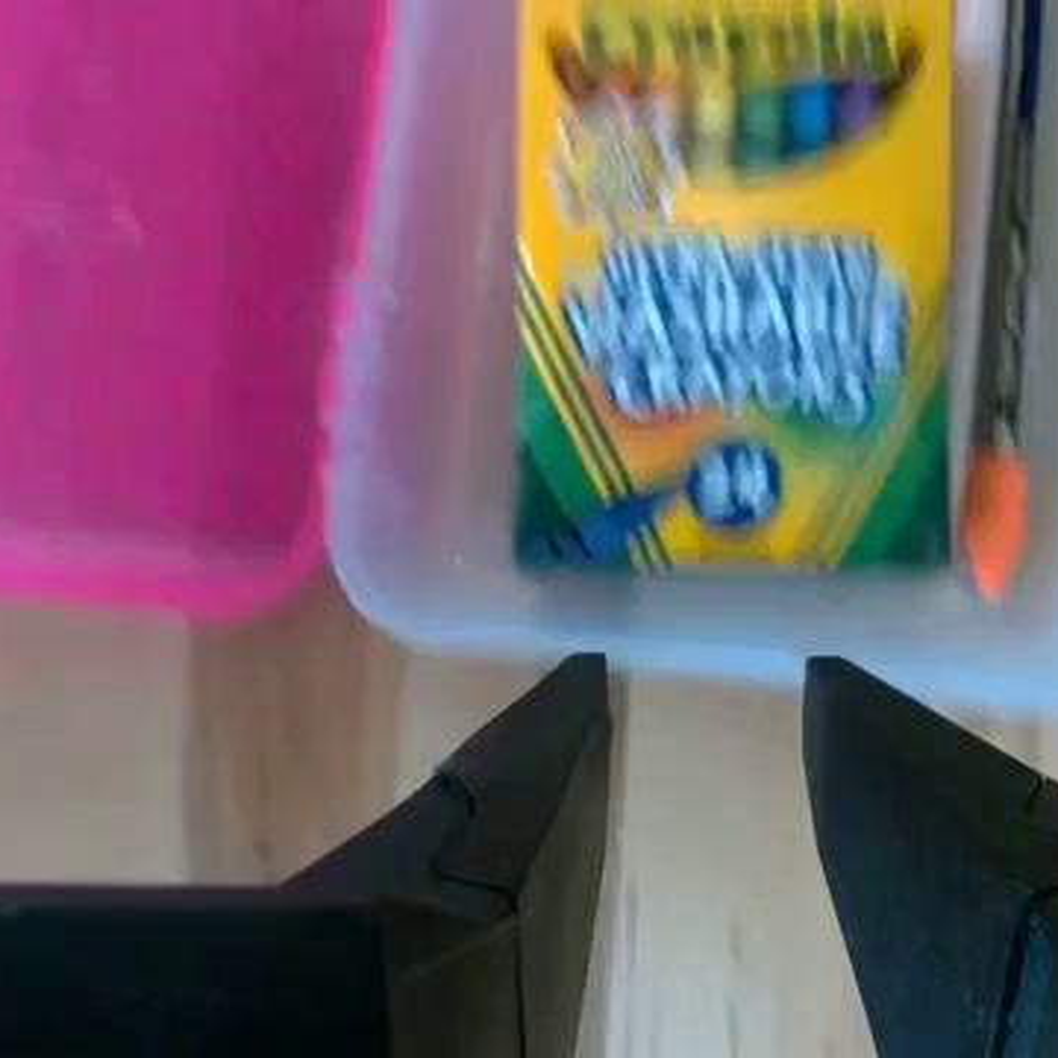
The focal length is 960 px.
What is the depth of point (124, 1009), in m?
0.035
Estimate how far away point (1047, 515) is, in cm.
16.8
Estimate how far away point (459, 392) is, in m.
0.182
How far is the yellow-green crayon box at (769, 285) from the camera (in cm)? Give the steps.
Physical size ~ 6.8 cm
Edge pixels: (518, 285), (947, 285)
Apparent size = 947 - 518 = 429 px
Depth = focal length * physical size / apparent size = 960 * 6.8 / 429 = 15.2 cm
